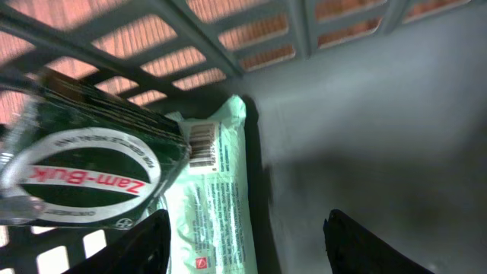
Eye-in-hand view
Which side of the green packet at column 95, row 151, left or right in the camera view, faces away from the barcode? Left.
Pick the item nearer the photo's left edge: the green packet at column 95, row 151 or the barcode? The green packet.
